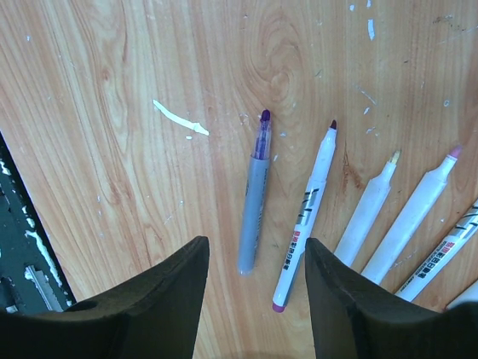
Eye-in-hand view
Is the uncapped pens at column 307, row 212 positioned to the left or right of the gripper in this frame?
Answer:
right
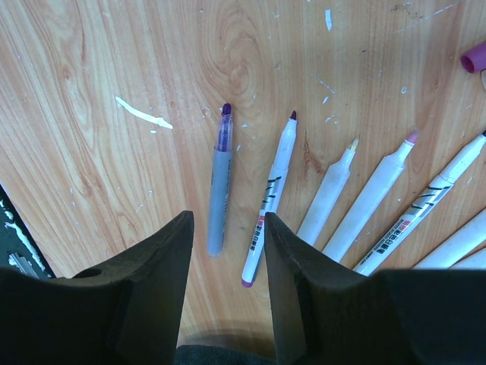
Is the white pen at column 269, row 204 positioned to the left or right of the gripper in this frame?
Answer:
right
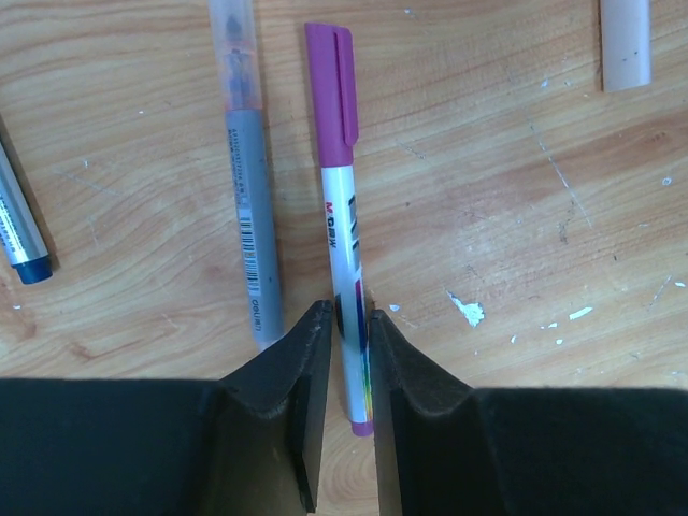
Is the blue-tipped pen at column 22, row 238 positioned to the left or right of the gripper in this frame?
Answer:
left
